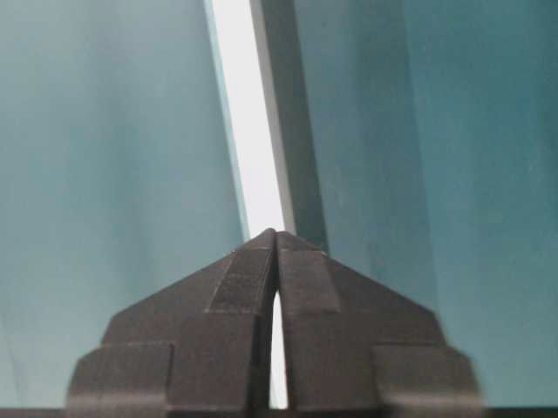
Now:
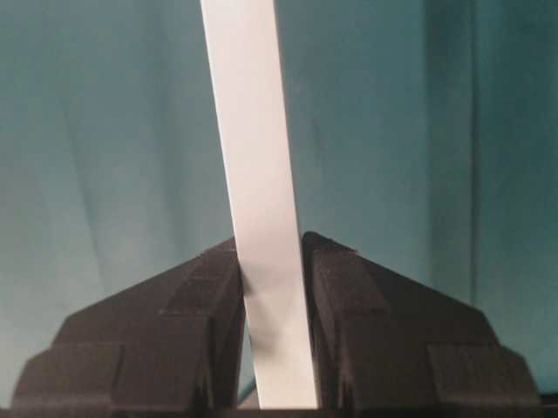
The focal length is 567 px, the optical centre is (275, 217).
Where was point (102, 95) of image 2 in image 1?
[38, 211]
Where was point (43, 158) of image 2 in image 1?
out of view
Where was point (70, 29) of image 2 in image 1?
out of view
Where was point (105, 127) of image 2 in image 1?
[45, 261]
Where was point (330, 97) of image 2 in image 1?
[407, 203]
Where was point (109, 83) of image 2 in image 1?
[48, 192]
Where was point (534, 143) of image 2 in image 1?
out of view
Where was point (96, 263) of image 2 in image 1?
out of view
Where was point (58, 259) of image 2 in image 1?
out of view
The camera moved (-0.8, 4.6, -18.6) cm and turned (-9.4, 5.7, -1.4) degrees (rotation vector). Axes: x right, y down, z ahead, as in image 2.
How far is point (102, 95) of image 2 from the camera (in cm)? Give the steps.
Same point in image 1: (38, 211)
Lens distortion: small
With the camera's turn undone = (38, 211) rotated by (9.4, -5.7, 1.4) degrees = (-35, 107)
Shift in x = -35 - 102 = -137 px
Pixels from centre = -35 - 275 = -310 px
Depth = (focal length · move right - pixels from centre · move ahead) / shift = (567 · (-0.8) - (-310) · (-18.6)) / (-137) = (-453.6 - 5766) / (-137) = -6219.6 / (-137) = 45.4 cm
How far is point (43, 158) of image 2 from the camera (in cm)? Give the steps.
Same point in image 1: out of view, so can't triangulate
Estimated depth ≈ 47.3 cm
